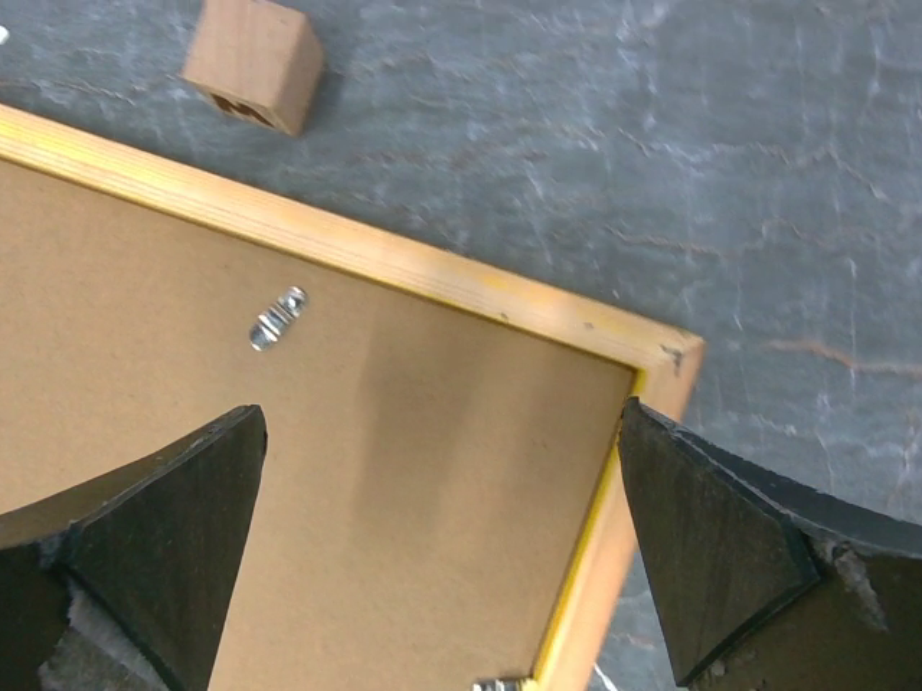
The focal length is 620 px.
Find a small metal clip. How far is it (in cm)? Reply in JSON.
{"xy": [272, 323], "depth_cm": 21.2}
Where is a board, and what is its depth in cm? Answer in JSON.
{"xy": [65, 267], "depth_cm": 21.1}
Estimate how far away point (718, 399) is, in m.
0.21
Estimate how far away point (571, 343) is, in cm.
20.5
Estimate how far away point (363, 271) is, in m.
0.21
